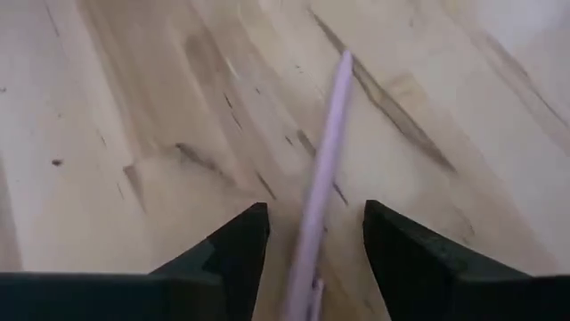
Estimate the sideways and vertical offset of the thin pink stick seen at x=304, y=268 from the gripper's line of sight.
Move 0.004 metres left and 0.013 metres down.

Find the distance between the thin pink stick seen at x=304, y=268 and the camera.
The depth is 0.099 metres.

